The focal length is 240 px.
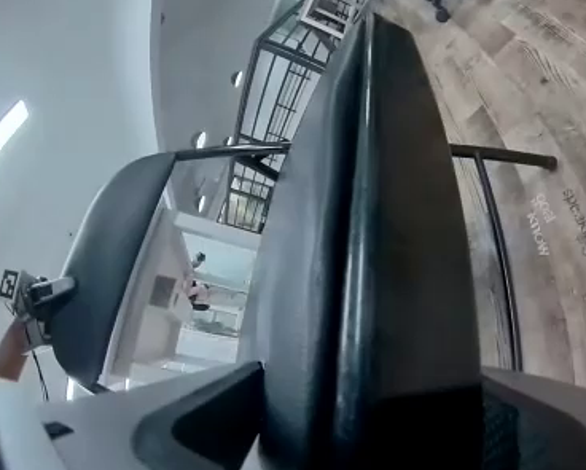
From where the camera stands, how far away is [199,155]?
0.453 m

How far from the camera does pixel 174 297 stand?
935 millimetres

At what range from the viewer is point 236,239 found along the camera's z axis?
85.7 centimetres

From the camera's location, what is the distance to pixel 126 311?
2.114 feet

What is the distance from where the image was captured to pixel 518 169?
335 millimetres

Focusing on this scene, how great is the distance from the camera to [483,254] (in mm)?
375

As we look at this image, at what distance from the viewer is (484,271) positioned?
36.2cm

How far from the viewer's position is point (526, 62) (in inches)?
12.80

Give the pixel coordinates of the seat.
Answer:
(362, 246)
